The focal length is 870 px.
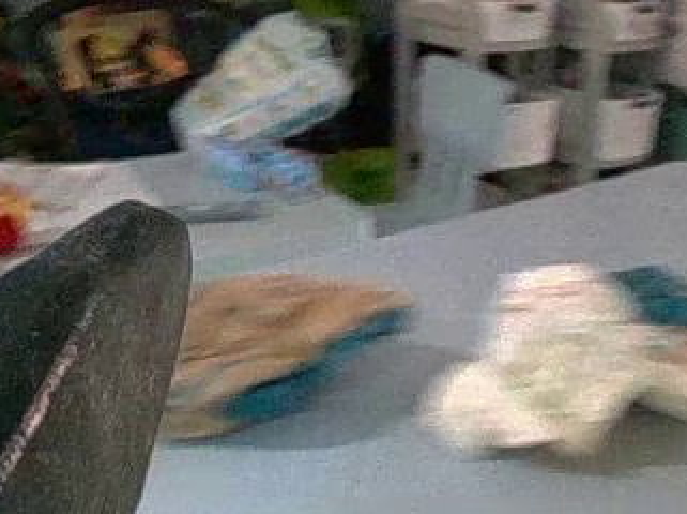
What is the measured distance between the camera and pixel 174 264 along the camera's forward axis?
96mm

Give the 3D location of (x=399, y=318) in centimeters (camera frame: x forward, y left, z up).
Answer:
(39.3, -2.5, -2.7)

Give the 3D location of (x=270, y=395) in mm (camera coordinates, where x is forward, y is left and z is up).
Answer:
(367, 30, -56)

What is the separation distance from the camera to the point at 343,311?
39.7 cm

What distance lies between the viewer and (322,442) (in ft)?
1.230

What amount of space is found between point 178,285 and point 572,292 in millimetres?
315

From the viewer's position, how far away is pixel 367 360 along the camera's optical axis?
440mm

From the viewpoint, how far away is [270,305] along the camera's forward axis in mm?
414

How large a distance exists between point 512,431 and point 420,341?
11.4 centimetres

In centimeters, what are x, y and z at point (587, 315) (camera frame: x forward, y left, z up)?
(37.1, -10.4, -2.5)

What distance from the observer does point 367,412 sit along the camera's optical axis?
1.310ft

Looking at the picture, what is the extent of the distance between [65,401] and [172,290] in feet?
0.095

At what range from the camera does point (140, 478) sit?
0.091 m

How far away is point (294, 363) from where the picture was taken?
1.204 ft

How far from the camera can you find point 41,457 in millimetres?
65
